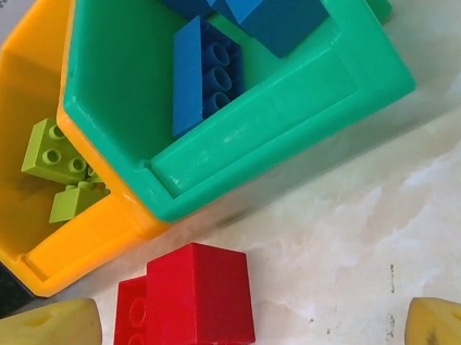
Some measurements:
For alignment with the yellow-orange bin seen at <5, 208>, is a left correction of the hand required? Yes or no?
yes
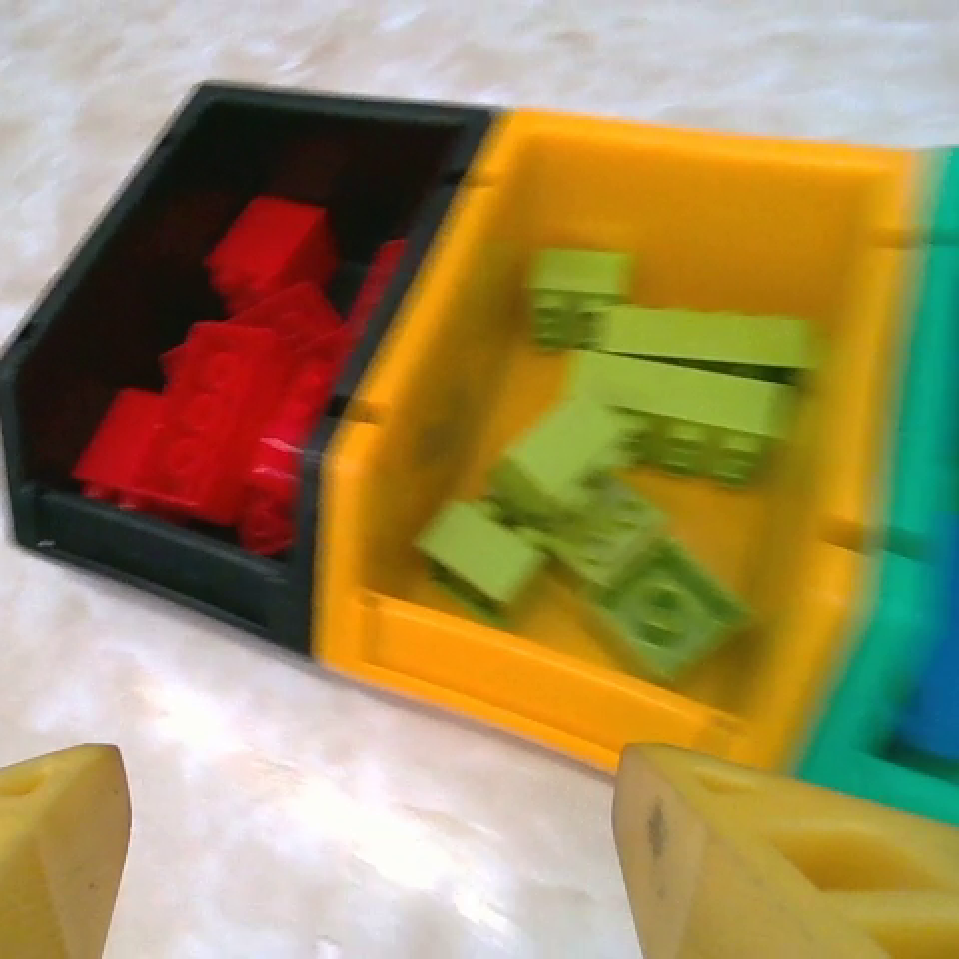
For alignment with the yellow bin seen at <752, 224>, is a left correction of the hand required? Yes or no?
no
